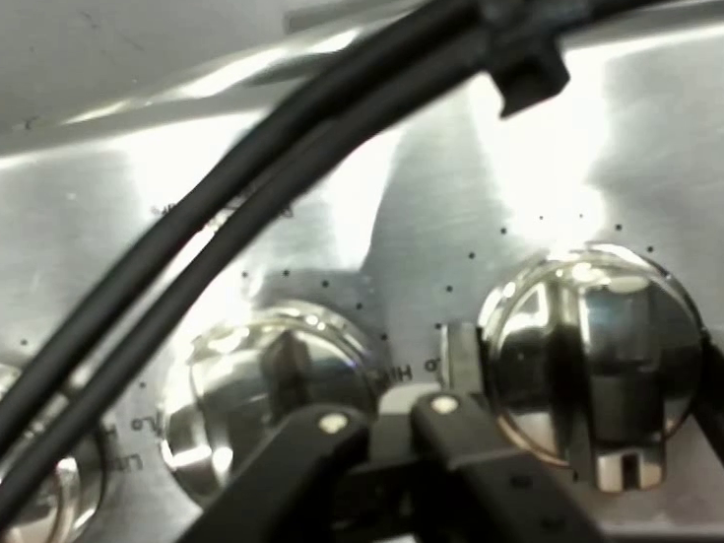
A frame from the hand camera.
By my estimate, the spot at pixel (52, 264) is 0.18 m from the camera.
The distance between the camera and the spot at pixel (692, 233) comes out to 0.16 m.
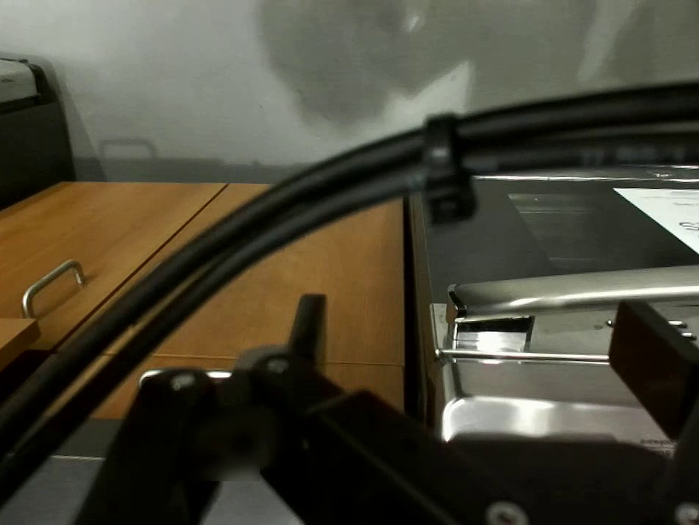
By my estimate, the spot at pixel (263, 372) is 0.11 m from the camera.
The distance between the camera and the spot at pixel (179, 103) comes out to 1.20 m.
